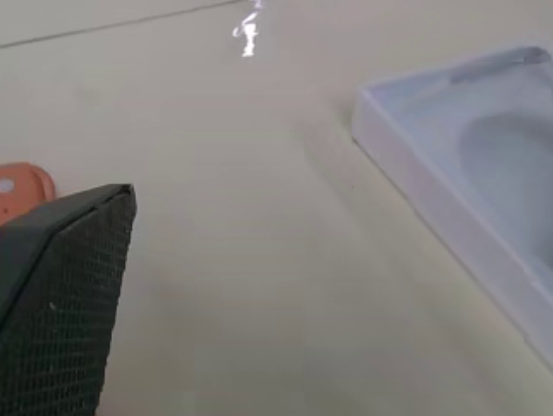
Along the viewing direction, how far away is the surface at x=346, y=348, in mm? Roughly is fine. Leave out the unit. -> 184
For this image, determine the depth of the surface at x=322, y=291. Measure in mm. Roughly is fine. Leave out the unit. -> 196
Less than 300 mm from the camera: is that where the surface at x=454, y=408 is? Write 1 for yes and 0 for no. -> 1
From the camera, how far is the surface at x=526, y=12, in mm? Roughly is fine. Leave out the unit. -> 322
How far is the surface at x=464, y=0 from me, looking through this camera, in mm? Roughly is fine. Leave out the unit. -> 323
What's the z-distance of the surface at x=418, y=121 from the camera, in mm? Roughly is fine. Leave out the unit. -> 253
